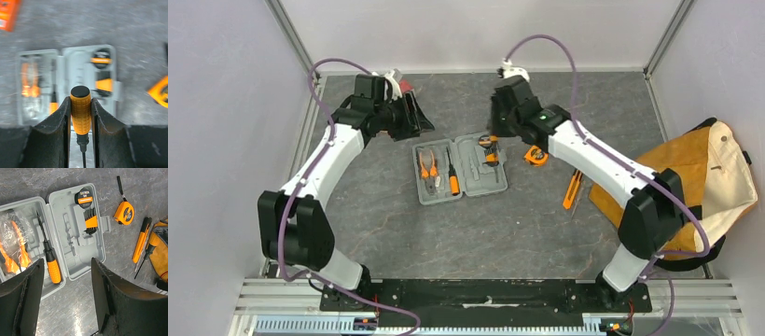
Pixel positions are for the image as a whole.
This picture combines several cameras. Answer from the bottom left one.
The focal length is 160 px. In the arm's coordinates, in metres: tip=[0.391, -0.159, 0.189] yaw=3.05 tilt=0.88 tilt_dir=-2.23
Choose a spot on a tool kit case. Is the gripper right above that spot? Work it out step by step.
Tool kit case: at (75, 261)
Spot straight below the gripper: (21, 241)
Gap right in the image ≈ 0.133 m
Gap up in the image ≈ -0.062 m
Image right, in the arm's axes = (cos(yaw), sin(yaw)) = (cos(3.05), sin(3.05)) = (-0.996, 0.091)
Image up, in the arm's axes = (-sin(yaw), cos(yaw)) = (-0.091, -0.996)
Move = gap right * image right + gap up * image up = 0.133 * (-0.996, 0.091) + (-0.062) * (-0.091, -0.996) = (-0.127, 0.074) m
New position = tip + move = (0.391, -0.159) + (-0.127, 0.074) = (0.264, -0.085) m
Length of the move = sqrt((-0.127)^2 + 0.074^2) = 0.147 m
Lined up (within 0.02 m)? 0.147 >= 0.02, so no
